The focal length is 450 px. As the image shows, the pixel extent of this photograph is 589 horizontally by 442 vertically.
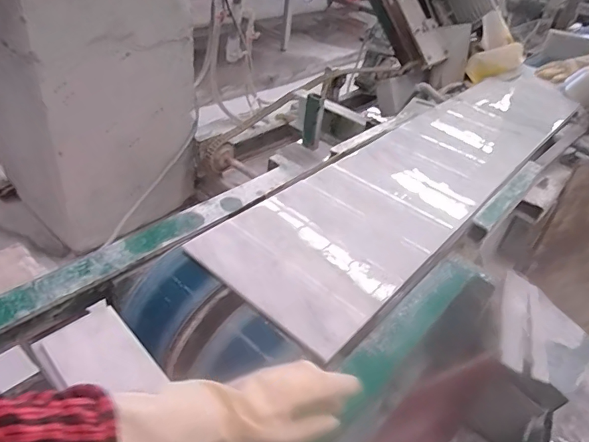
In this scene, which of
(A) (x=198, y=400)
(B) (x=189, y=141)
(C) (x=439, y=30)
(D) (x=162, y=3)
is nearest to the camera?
(A) (x=198, y=400)

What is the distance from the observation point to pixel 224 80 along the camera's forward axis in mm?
2804

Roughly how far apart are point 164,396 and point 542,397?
3.331 ft

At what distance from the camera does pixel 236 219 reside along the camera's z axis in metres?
0.795

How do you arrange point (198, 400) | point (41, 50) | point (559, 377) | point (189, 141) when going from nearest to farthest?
point (198, 400)
point (559, 377)
point (41, 50)
point (189, 141)

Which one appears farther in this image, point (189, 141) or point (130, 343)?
point (189, 141)

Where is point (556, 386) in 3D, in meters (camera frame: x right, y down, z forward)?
(0.626, 0.394, 1.048)

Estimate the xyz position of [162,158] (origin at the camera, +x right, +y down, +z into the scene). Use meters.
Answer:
(-0.507, -0.241, 1.729)

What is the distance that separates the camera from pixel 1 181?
1.863 meters

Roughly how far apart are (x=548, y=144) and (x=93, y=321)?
116.9 centimetres

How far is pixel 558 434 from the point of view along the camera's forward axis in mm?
1309

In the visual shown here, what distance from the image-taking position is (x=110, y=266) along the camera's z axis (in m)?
0.722

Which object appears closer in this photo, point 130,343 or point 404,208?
point 130,343

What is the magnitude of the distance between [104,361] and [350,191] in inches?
21.07

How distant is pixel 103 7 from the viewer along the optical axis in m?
1.310

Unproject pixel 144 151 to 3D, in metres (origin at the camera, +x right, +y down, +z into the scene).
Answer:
(-0.556, -0.257, 1.669)

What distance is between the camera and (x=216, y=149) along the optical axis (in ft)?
5.765

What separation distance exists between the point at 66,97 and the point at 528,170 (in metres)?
1.346

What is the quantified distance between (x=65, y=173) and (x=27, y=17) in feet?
1.890

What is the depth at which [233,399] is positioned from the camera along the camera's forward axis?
432 mm

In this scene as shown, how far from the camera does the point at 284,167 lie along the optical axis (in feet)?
3.361

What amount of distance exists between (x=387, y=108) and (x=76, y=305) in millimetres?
1173

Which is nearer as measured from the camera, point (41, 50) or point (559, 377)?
point (559, 377)
